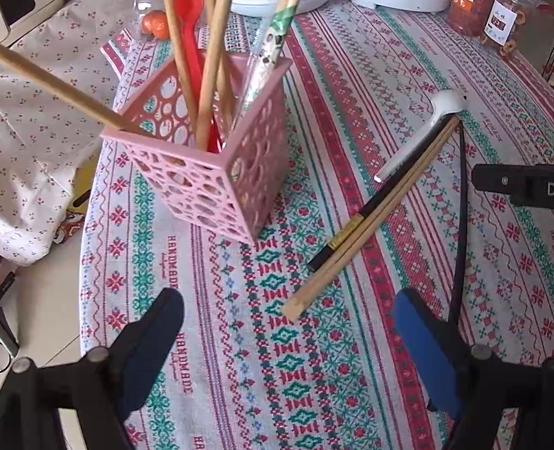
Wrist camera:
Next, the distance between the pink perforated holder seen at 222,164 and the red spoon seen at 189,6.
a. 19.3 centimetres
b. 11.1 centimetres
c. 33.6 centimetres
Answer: b
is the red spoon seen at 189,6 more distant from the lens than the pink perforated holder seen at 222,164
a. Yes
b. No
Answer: a
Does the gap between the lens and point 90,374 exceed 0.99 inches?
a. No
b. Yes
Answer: b
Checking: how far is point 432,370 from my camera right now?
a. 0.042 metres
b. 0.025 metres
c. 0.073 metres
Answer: c
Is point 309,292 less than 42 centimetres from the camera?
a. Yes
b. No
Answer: a
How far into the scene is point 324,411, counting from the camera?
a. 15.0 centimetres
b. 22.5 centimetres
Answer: a
